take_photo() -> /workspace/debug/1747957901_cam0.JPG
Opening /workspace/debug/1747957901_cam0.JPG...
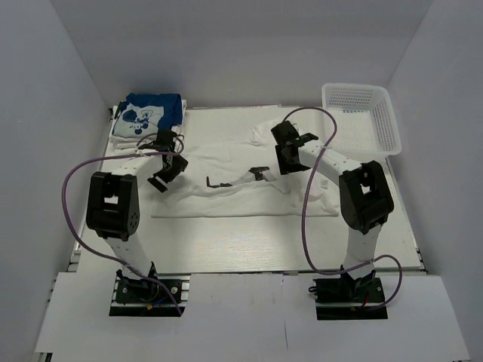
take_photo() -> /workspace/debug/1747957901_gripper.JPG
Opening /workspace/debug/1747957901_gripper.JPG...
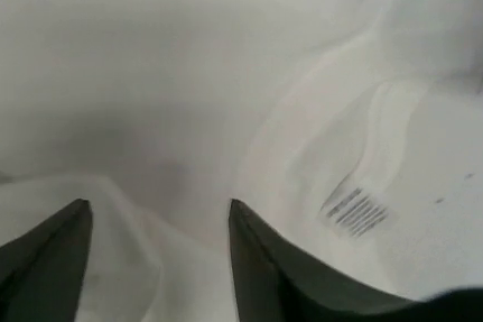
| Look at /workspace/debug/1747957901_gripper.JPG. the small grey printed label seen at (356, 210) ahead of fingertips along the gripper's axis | 49 millimetres. |
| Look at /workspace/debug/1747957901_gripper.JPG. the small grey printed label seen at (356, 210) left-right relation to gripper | Right. |
